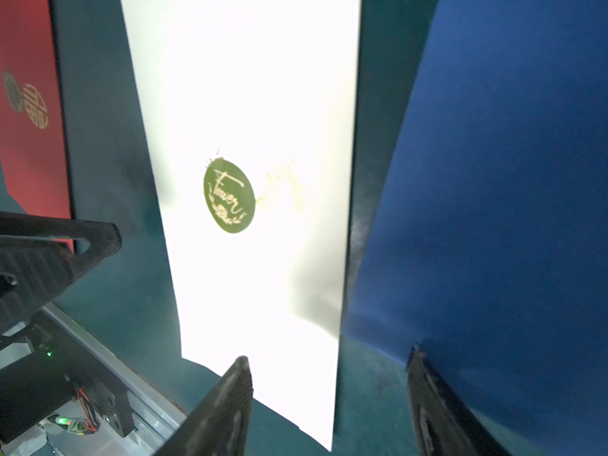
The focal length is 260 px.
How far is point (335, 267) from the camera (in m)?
0.098
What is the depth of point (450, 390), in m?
0.075
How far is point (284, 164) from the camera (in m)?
0.095
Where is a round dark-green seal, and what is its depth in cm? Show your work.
Pixel: (227, 187)
Endpoints: (212, 162), (245, 228)
Size in the image = √((245 - 212)² + (228 - 162)²) = 74 px
Real size ≈ 3.0 cm
Depth = focal length · real size / size in the image = 260 · 3.0 / 74 = 10.5 cm
